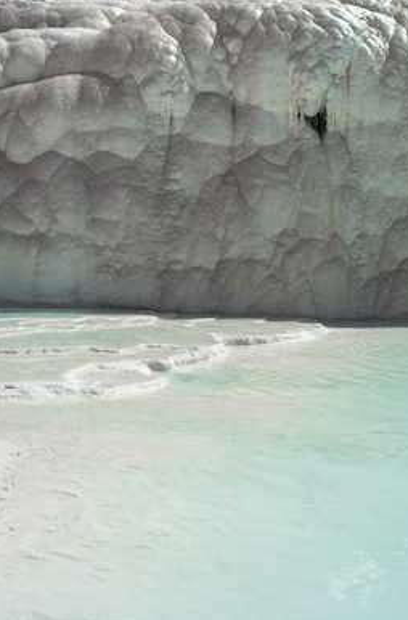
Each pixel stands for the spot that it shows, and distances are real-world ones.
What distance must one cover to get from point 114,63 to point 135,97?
31 centimetres

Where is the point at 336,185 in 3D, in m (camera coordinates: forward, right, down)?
(6.33, 0.89, -0.84)

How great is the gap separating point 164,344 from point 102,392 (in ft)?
3.46

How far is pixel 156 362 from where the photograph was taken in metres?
4.32

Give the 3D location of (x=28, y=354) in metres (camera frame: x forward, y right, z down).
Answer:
(4.46, -0.85, 0.21)

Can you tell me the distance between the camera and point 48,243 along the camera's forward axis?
6.29m

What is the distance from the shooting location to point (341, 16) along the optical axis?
6.46 meters

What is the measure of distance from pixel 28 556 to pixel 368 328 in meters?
4.08

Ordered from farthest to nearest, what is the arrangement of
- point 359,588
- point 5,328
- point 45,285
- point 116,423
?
point 45,285 > point 5,328 > point 116,423 > point 359,588

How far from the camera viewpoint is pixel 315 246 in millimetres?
6290

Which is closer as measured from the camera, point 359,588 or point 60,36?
point 359,588

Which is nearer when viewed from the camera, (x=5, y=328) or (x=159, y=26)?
(x=5, y=328)

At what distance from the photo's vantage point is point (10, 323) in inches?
214

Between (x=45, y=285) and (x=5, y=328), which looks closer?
(x=5, y=328)

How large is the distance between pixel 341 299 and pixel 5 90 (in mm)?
2771

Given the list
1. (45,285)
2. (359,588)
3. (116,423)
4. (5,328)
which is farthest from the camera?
(45,285)

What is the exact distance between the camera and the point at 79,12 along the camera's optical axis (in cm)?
709

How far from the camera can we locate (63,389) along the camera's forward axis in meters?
3.72

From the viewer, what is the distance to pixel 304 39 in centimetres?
634

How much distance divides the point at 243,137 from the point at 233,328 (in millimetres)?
1559

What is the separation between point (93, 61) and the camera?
6.50 meters

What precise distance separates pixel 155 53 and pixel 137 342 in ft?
8.13

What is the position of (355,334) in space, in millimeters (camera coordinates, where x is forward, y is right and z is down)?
(5652, 912, 149)
